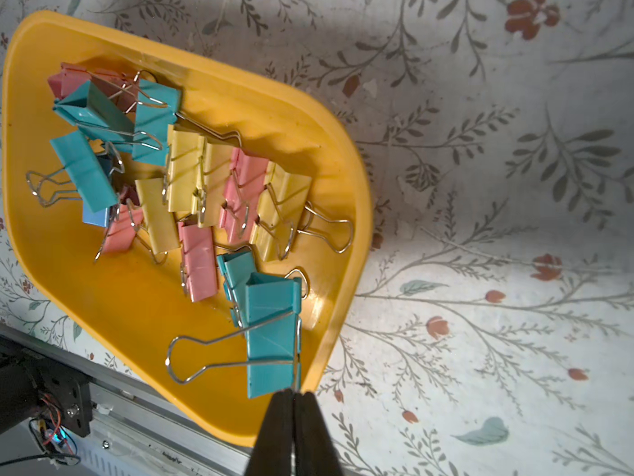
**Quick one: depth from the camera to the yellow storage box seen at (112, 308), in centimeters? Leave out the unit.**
19.9

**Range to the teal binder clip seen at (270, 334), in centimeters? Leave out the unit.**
15.9

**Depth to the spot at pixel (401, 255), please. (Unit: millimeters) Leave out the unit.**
174

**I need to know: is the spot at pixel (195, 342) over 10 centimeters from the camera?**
yes

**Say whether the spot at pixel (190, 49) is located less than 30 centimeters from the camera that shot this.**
yes

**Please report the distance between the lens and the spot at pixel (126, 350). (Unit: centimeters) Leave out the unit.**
17.7

